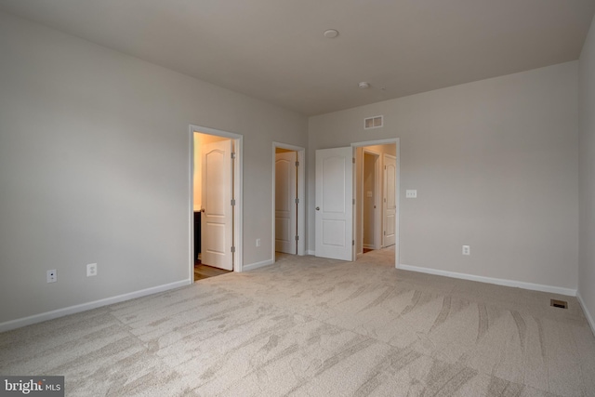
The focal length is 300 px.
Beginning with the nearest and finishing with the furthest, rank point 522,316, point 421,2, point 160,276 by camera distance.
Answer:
point 421,2
point 522,316
point 160,276

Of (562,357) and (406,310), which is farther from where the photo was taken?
(406,310)

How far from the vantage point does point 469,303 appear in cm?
330

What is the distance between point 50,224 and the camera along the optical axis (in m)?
2.87

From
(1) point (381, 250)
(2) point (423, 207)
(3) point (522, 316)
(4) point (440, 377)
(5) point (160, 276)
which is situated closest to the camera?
(4) point (440, 377)

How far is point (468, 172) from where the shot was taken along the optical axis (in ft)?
14.0

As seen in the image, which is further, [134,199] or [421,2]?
[134,199]

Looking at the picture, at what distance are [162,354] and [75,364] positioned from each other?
56 centimetres

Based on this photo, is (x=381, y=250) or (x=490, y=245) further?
(x=381, y=250)

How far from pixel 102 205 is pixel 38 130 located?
88cm

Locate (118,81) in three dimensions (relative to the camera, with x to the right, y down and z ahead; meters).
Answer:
(-1.96, -1.29, 3.32)

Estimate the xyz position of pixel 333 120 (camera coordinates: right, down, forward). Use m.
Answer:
(0.68, -1.48, 5.73)

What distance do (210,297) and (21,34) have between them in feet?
10.1

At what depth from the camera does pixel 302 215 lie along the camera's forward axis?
5.98m

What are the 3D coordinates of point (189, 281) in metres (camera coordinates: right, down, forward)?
(-1.43, 1.09, 4.00)

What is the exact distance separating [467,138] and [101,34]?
4575mm

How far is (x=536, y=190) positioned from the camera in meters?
3.77

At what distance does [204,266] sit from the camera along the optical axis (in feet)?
16.6

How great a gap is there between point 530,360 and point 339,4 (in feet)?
10.1

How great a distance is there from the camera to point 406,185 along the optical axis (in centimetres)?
483

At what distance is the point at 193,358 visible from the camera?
218cm

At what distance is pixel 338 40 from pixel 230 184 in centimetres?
259

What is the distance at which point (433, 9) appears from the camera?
8.38ft
